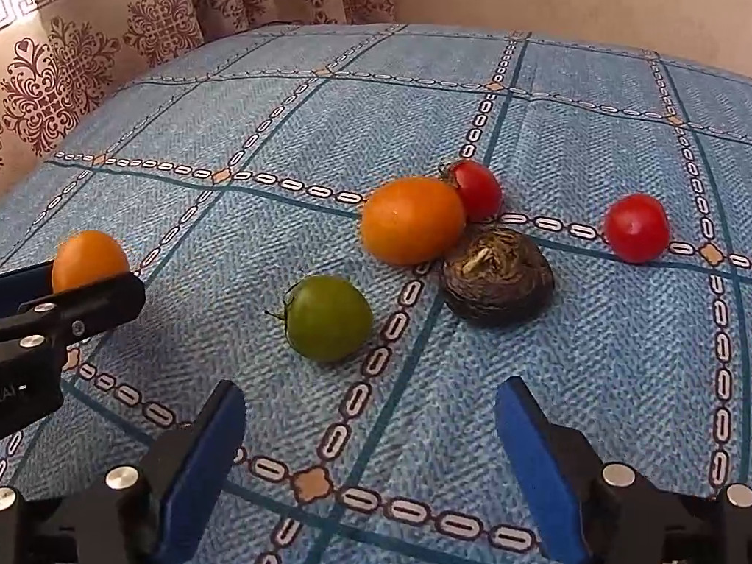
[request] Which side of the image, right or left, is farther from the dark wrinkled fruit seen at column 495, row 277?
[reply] Left.
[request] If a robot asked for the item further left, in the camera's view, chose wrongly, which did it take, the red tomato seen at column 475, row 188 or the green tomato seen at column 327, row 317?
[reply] The red tomato.
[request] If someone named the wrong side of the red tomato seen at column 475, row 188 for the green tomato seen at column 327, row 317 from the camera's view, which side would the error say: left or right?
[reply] Right.
